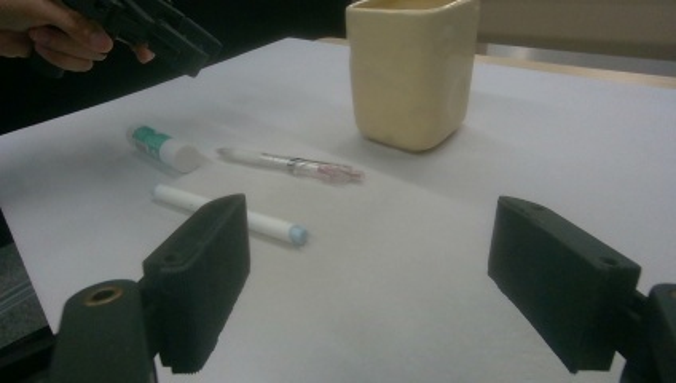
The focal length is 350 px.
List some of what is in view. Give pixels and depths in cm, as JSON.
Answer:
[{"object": "cup", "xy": [413, 72], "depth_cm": 24.8}]

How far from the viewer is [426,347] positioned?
163 mm

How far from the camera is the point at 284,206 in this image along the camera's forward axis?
258 mm

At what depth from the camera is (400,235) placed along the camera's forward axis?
22.3 centimetres

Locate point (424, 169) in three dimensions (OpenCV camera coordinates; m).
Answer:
(0.070, -0.017, 0.277)

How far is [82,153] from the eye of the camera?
36.2cm

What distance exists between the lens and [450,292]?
0.18 m

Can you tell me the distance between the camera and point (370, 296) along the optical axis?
0.618 feet

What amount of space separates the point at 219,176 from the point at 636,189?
12.38 inches

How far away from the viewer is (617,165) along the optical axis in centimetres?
25.8

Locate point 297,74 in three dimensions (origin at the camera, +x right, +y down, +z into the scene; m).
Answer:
(-0.057, -0.167, 0.495)

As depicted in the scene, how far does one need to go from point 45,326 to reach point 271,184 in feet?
0.54

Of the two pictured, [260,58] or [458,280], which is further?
[260,58]

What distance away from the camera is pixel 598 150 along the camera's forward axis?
275 mm

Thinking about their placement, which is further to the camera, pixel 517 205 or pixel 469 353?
pixel 469 353

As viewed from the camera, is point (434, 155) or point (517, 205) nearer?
point (517, 205)

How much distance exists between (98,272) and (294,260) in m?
0.13

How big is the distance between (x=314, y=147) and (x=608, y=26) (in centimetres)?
157.3
